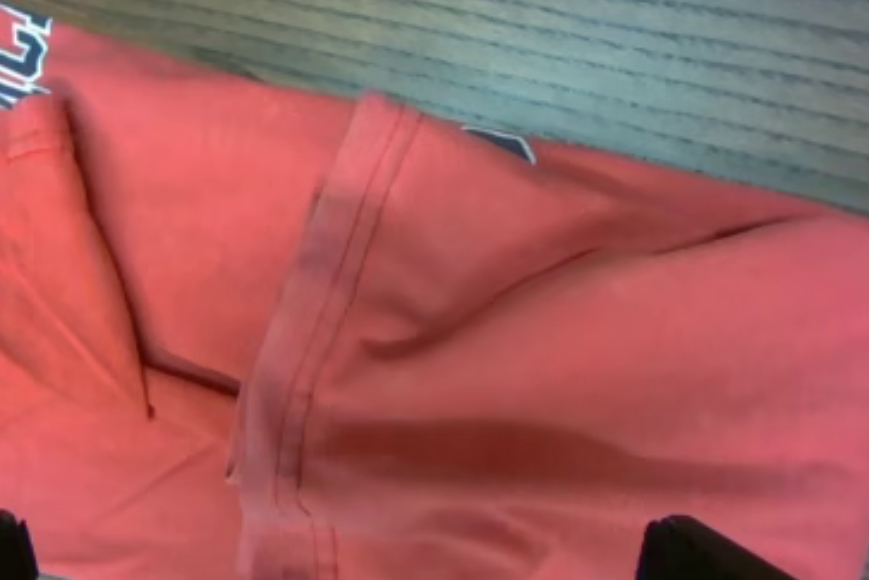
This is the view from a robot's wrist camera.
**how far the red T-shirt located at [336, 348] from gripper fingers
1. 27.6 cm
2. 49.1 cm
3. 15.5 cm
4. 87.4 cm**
3

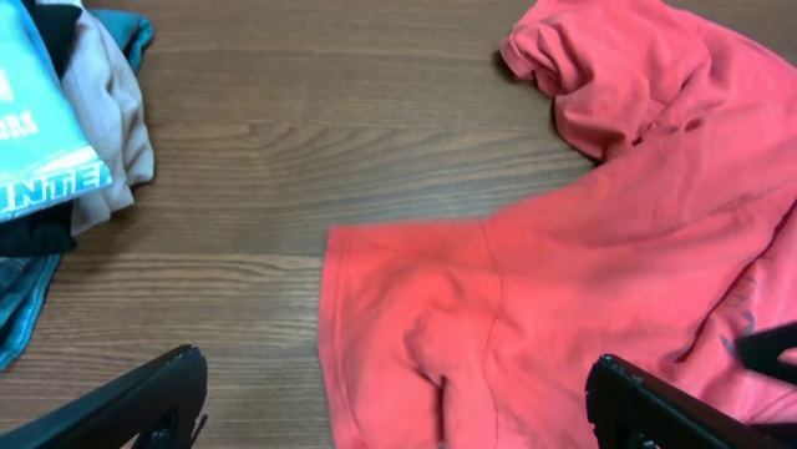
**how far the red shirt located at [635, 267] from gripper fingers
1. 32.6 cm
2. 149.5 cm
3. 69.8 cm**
1

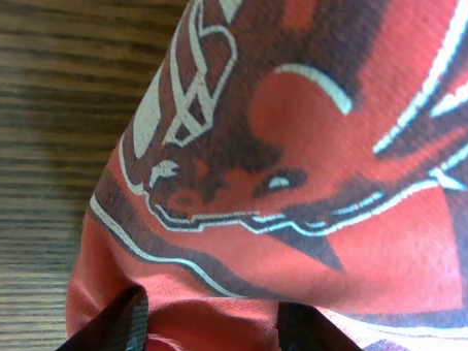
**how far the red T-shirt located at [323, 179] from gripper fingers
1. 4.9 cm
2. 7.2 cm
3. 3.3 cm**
1

